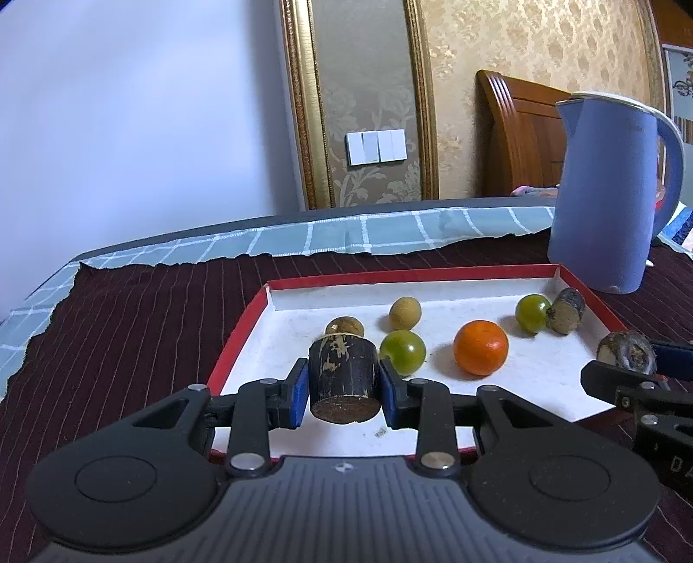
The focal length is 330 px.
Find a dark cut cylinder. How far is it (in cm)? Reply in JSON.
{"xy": [342, 362], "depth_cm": 13.4}
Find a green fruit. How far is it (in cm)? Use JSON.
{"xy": [405, 348], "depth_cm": 22.4}
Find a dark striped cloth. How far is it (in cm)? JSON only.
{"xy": [133, 333], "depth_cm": 31.6}
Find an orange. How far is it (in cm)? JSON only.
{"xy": [480, 347], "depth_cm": 21.3}
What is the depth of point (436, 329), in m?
0.277
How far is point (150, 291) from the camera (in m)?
0.398
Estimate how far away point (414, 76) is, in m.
0.766
